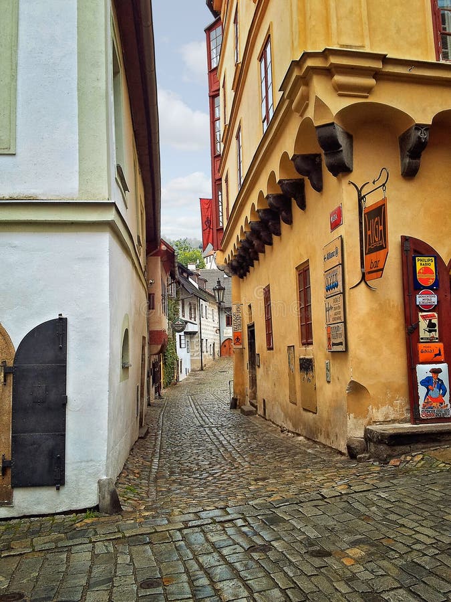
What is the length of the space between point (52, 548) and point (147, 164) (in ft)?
27.8

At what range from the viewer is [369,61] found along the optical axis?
6293 millimetres

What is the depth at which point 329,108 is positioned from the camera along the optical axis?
637 cm

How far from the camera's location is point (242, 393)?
16.4m

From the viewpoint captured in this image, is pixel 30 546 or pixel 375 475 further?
pixel 375 475

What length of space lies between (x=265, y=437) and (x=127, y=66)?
22.4ft

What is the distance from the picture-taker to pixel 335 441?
721 centimetres

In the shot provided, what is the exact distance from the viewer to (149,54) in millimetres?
7473

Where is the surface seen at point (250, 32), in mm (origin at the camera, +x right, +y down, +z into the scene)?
(507, -5352, 10414)

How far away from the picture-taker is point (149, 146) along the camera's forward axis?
1025cm

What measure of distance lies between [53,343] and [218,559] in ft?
8.27

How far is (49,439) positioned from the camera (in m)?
4.97

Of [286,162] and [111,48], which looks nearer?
[111,48]

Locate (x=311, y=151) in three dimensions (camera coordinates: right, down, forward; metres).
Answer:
(1.24, -2.15, 7.53)

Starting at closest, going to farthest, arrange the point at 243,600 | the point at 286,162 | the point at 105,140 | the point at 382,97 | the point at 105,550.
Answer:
the point at 243,600 < the point at 105,550 < the point at 105,140 < the point at 382,97 < the point at 286,162

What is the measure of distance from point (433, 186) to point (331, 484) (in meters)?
4.06

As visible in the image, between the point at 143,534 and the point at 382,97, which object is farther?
the point at 382,97

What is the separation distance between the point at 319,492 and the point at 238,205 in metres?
8.58

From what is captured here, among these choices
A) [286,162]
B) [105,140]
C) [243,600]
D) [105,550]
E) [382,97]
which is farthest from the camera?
[286,162]

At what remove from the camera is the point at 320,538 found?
4078 millimetres

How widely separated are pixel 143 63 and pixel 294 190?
303cm

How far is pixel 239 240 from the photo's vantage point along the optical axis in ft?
44.4

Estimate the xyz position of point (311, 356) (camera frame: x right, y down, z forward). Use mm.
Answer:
(1382, 902, 8438)
